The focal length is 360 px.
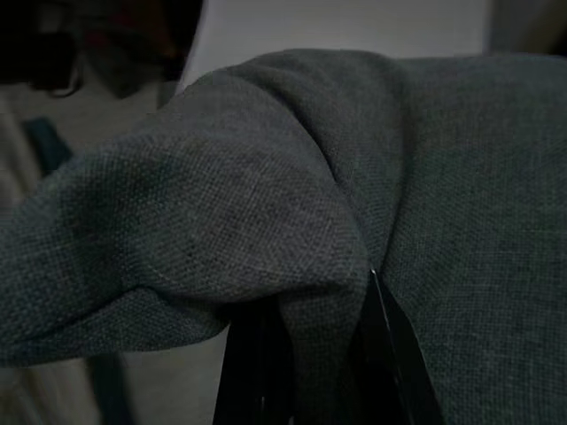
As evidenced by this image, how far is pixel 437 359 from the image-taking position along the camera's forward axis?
82 millimetres

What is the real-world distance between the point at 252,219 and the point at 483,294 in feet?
0.203

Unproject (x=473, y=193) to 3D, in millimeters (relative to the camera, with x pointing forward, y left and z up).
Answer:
(107, -54, 5)

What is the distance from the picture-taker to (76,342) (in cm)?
6.7

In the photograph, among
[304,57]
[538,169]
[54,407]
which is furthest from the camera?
[54,407]

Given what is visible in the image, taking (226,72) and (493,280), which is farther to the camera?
(226,72)

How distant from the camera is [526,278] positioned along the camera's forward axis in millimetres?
88

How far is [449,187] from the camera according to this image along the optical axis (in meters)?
0.110

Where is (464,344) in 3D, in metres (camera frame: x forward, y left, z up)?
(0.082, -0.040, -0.030)

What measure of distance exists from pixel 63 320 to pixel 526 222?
110 mm

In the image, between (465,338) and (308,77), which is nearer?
(465,338)

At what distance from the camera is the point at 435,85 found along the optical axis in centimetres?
13.5

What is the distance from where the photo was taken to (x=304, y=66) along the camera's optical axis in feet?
0.422

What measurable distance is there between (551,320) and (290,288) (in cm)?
6.2

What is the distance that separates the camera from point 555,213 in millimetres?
97

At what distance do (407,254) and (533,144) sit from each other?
0.056 metres

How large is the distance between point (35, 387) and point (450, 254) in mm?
589

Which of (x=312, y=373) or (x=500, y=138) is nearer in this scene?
(x=312, y=373)

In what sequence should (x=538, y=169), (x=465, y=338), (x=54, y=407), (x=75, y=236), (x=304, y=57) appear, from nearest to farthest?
(x=75, y=236) → (x=465, y=338) → (x=538, y=169) → (x=304, y=57) → (x=54, y=407)

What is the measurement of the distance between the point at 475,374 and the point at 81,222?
0.276ft

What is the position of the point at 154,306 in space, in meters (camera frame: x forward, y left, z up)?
(0.071, 0.026, -0.019)

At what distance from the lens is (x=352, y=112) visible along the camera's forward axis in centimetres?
11.6

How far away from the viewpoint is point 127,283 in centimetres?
6.9
